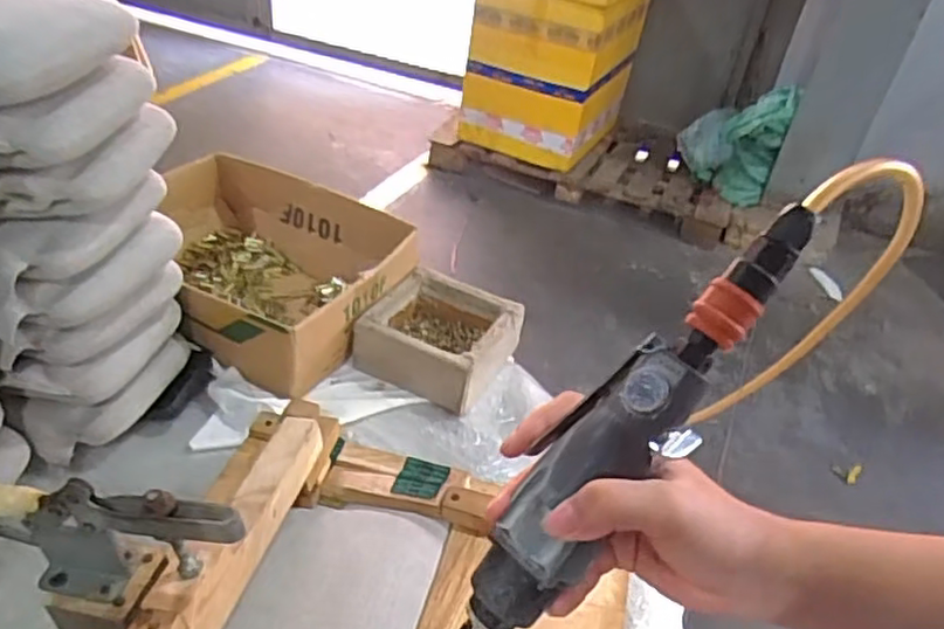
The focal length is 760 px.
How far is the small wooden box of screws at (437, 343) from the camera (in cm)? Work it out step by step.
Edges: (370, 307), (502, 369)
True size ≈ 19.3 cm
Apparent size = √((502 - 370)² + (369 - 307)²) = 146 px
Depth = focal length × true size / apparent size = 760 × 19.3 / 146 = 100.5 cm
